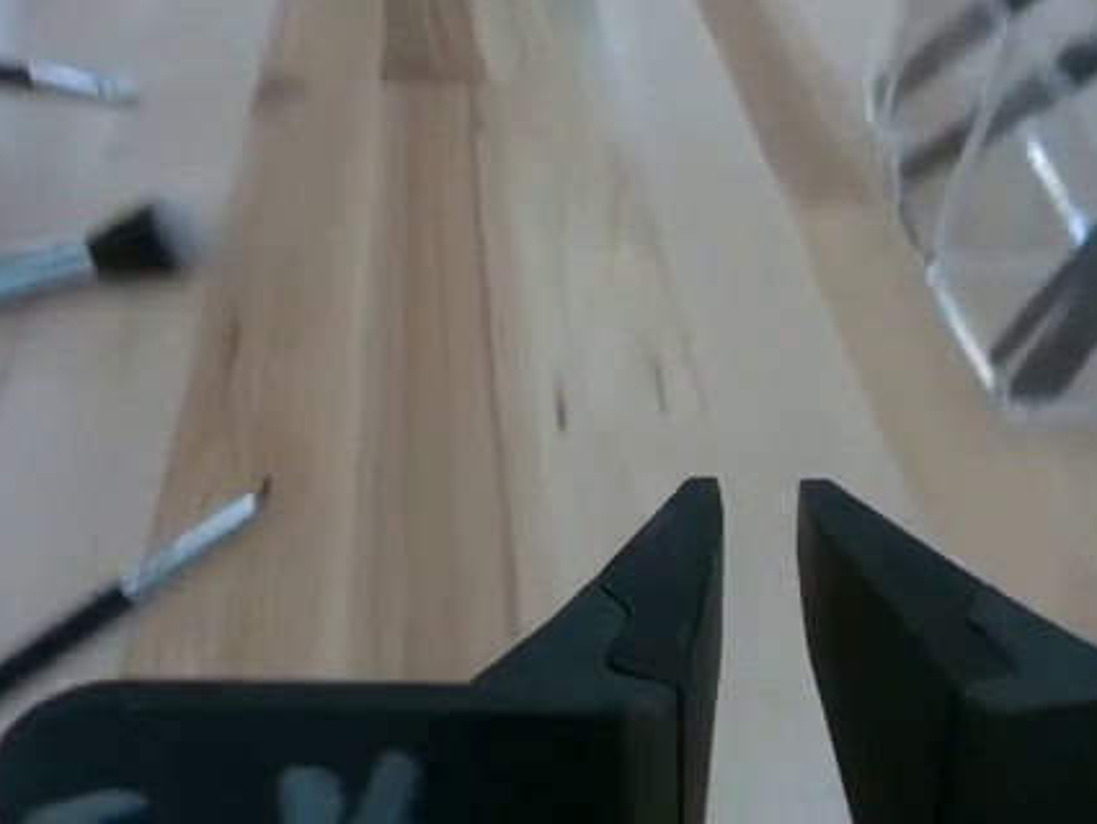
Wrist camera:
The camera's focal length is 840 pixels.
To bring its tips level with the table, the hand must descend 3.1 in.
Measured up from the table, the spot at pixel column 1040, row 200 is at 0.0 in.
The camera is 6.8 in above the table.
